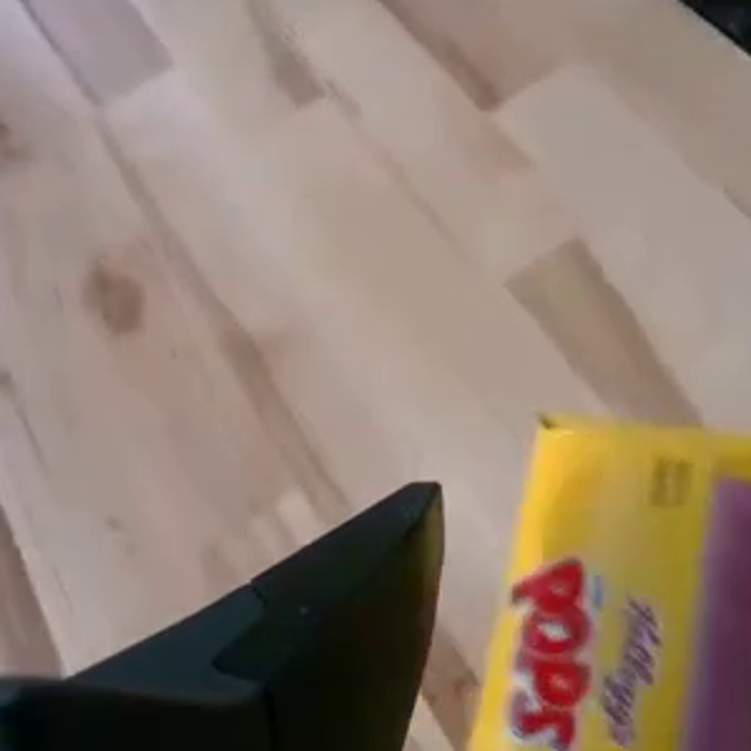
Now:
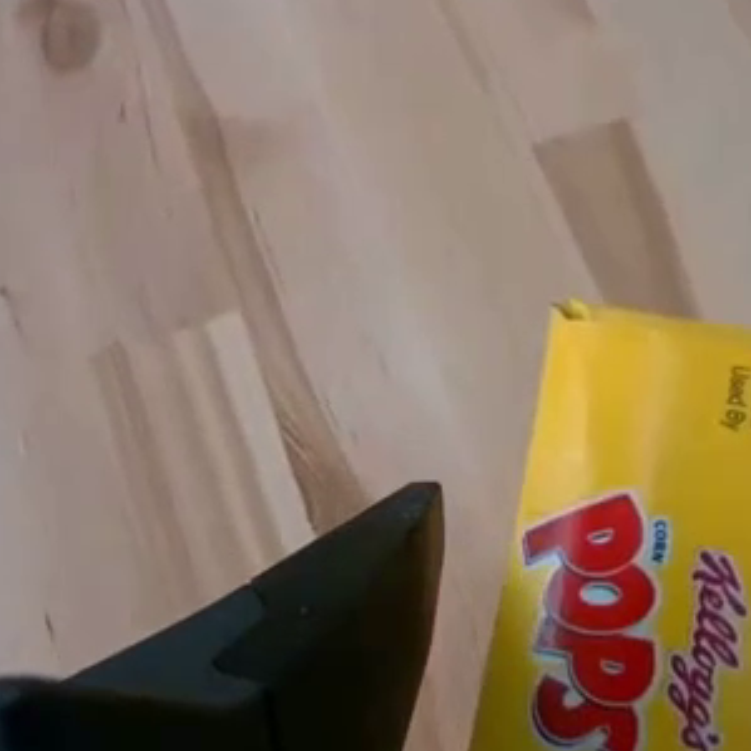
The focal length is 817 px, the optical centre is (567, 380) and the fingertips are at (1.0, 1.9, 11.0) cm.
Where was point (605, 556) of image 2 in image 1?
[560, 602]
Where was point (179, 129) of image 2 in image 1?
[220, 352]
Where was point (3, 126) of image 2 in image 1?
[88, 393]
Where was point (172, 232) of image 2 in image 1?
[232, 438]
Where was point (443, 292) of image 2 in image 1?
[457, 424]
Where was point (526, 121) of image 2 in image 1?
[494, 263]
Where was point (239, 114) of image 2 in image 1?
[265, 326]
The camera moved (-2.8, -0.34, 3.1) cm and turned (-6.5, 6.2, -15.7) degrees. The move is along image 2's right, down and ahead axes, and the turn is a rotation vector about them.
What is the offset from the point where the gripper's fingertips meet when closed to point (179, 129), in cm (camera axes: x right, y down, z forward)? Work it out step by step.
Match in image 1: (220, 352)
Lens distortion: small
Without the rotation = (220, 352) rotated by (6.5, -6.2, 15.7) degrees = (140, 143)
Shift in x = 140 − 179 = -39 px
Pixels from centre = 140 − 567 = -427 px
Depth = (focal length × move right − pixels from centre × move ahead) / shift = (817 × (-2.8) − (-427) × 3.1) / (-39) = (-2287.6 − (-1323.7)) / (-39) = -963.9 / (-39) = 24.7 cm
Right of the camera ≈ -11.9 cm
Down from the camera ≈ -7.6 cm
Offset = (right, down, depth) − fingertips = (-11.9, -7.6, 24.7) − (1.0, 1.9, 11.0) = (-12.9, -9.5, 13.7) cm
Between the fingers? no
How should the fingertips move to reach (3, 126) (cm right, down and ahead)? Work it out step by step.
Match in image 1: (88, 393)
Lens distortion: small
Without the rotation = (88, 393) rotated by (6.5, -6.2, 15.7) degrees = (-17, 144)
Shift in x = -17 − 3 = -20 px
Pixels from centre = -17 − 567 = -584 px
Depth = (focal length × move right − pixels from centre × move ahead) / shift = (817 × (-2.8) − (-584) × 3.1) / (-20) = (-2287.6 − (-1810.4)) / (-20) = -477.2 / (-20) = 23.9 cm
Right of the camera ≈ -16.7 cm
Down from the camera ≈ -7.6 cm
Offset = (right, down, depth) − fingertips = (-16.7, -7.6, 23.9) − (1.0, 1.9, 11.0) = (-17.7, -9.5, 12.9) cm
Between the fingers? no
